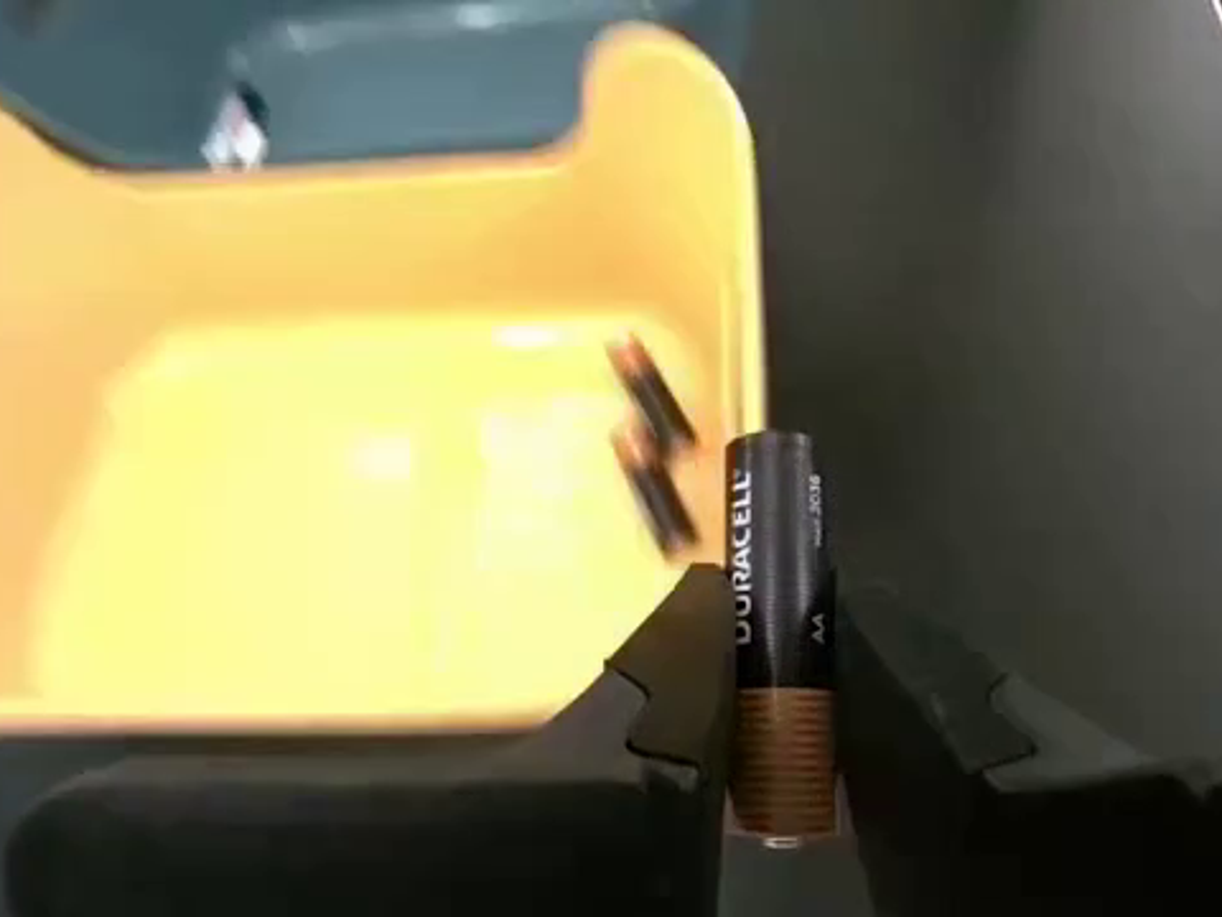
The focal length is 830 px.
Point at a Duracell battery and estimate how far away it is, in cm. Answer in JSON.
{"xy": [782, 785], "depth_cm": 9.0}
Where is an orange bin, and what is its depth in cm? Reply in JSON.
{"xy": [263, 513], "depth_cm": 30.0}
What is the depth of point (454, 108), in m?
0.415
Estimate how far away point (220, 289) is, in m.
0.320
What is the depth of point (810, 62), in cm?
41.5
